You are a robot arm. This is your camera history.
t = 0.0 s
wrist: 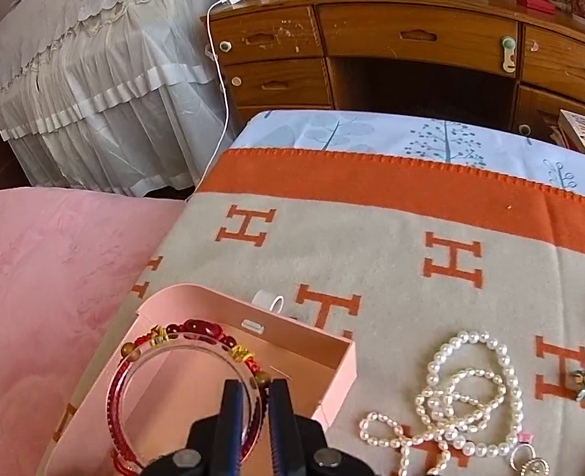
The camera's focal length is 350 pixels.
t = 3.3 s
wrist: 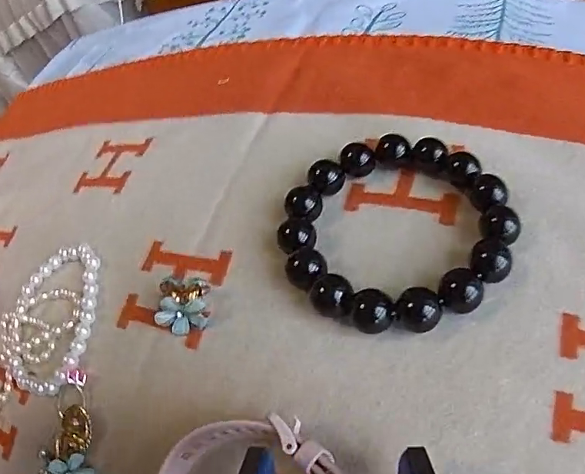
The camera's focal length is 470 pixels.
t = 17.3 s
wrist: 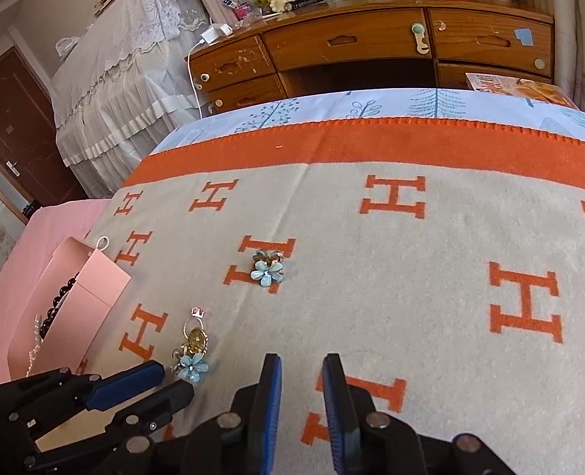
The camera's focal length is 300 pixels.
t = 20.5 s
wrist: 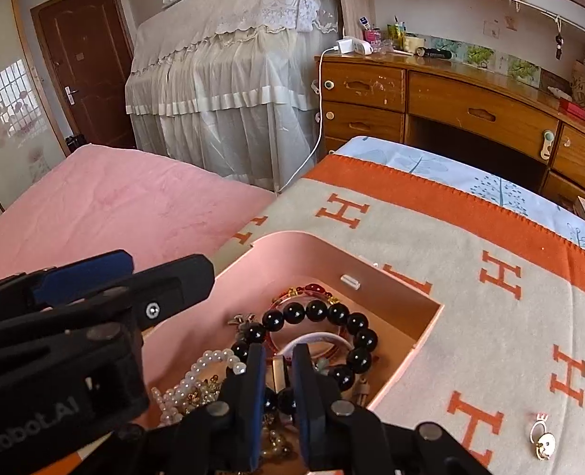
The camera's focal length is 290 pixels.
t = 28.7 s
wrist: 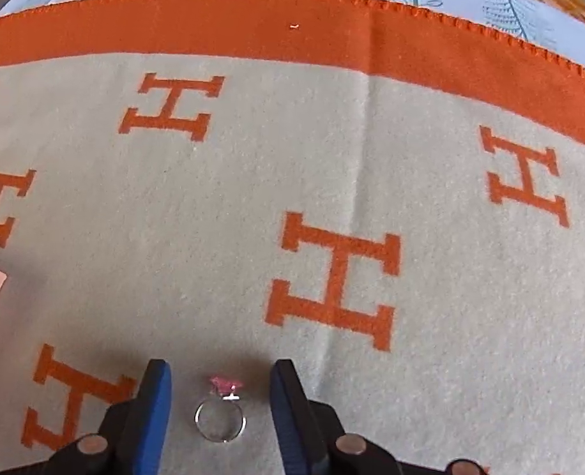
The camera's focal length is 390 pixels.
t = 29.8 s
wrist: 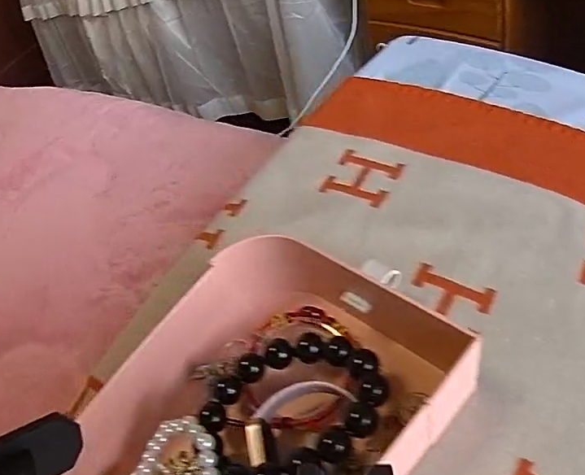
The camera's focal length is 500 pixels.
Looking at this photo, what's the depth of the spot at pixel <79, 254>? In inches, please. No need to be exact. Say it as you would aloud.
Twenty-three inches.
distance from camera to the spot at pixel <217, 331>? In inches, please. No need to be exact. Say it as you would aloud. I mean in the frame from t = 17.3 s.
Seven inches.
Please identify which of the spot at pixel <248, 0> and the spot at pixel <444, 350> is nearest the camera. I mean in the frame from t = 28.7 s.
The spot at pixel <444, 350>.
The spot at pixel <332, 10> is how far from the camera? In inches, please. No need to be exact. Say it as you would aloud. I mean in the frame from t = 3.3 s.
Twelve inches.
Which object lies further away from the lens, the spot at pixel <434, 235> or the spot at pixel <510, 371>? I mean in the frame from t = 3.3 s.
The spot at pixel <434, 235>.
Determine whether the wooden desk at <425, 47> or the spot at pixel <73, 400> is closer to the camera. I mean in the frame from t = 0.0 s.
The spot at pixel <73, 400>.
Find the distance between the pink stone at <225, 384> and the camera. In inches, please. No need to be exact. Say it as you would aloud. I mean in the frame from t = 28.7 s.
Five inches.
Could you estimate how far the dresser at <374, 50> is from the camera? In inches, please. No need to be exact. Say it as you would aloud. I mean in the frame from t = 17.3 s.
Twenty-eight inches.
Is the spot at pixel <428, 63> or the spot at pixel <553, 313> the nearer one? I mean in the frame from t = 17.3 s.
The spot at pixel <553, 313>.
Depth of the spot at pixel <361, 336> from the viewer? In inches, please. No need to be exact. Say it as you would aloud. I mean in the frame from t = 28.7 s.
Five inches.
